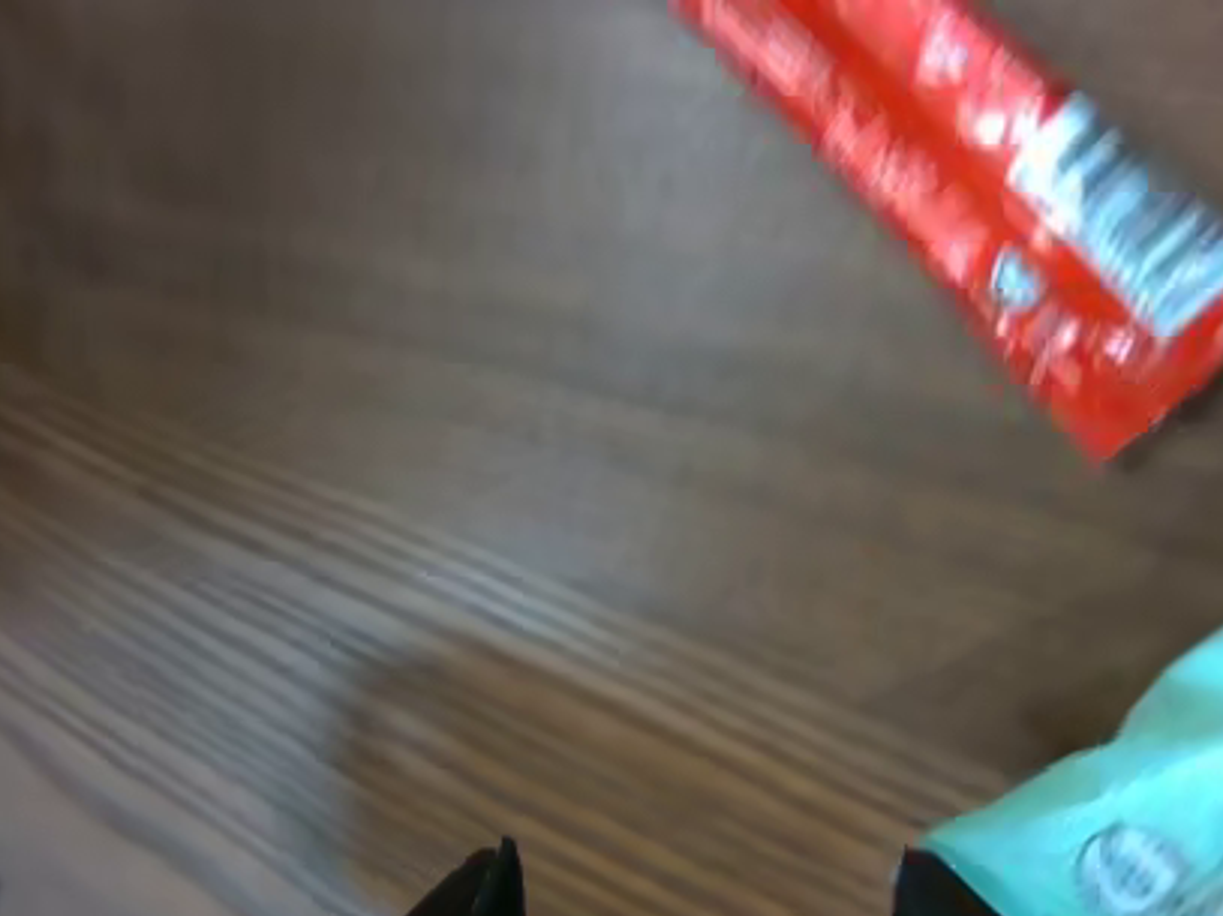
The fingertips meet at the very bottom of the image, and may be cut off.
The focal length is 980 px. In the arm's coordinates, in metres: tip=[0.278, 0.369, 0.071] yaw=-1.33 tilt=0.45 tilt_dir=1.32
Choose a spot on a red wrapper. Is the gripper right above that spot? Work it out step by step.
Red wrapper: pixel (1119, 289)
Where the gripper would land: (896, 646)
Gap right in the picture ≈ 0.031 m
Gap up in the picture ≈ 0.059 m
Picture right, in the arm's axes = (cos(yaw), sin(yaw)) = (cos(-1.33), sin(-1.33)) = (0.238, -0.971)
Picture up, in the arm's axes = (-sin(yaw), cos(yaw)) = (0.971, 0.238)
Move = gap right * picture right + gap up * picture up = 0.031 * (0.238, -0.971) + 0.059 * (0.971, 0.238) = (0.065, -0.016) m
New position = tip + move = (0.278, 0.369) + (0.065, -0.016) = (0.343, 0.353) m
Distance to move = sqrt(0.065^2 + (-0.016)^2) = 0.067 m
Lined up (within 0.02 m)? 0.067 >= 0.02, so no
